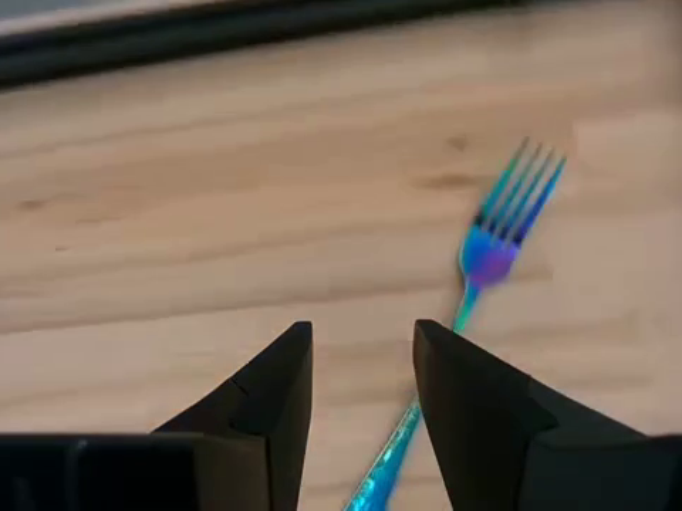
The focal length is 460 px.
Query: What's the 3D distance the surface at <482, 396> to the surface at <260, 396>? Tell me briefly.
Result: approx 3.4 cm
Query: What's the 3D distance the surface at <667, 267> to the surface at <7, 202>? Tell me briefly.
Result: approx 33.8 cm
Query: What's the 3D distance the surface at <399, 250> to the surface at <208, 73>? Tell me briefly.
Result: approx 13.9 cm
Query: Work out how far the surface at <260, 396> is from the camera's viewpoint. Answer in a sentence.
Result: Its depth is about 6.7 cm.
